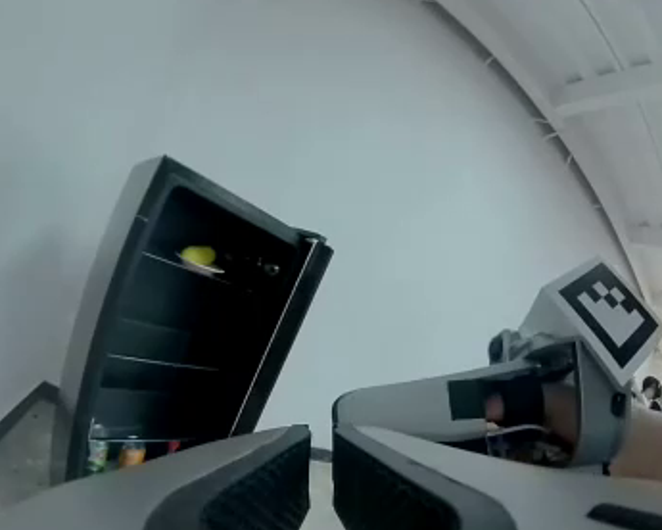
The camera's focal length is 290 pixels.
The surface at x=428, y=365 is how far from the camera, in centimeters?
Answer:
164.8 cm
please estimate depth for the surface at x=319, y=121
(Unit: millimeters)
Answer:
1275 mm
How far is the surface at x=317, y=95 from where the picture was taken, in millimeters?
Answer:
1260 mm
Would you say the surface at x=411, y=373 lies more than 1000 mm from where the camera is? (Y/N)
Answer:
Y
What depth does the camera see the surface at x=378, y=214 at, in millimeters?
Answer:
1428 mm
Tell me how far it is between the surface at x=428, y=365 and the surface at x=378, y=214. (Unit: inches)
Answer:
37.6 in
